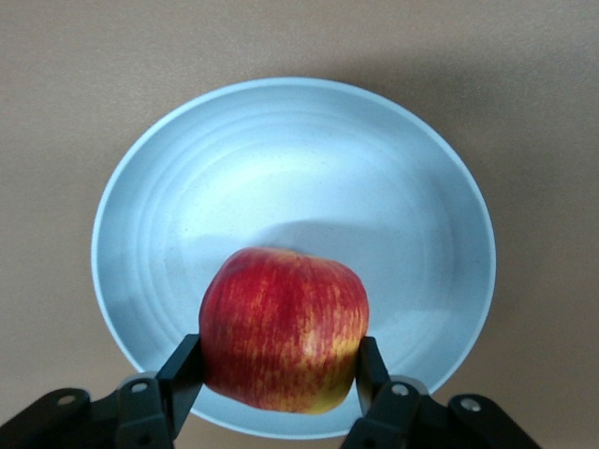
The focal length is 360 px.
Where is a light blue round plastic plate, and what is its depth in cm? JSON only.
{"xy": [169, 187], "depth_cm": 18.1}
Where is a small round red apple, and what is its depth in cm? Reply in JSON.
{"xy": [283, 329], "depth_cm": 13.3}
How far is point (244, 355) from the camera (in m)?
0.134
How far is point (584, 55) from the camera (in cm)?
16.3
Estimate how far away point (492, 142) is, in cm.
17.8
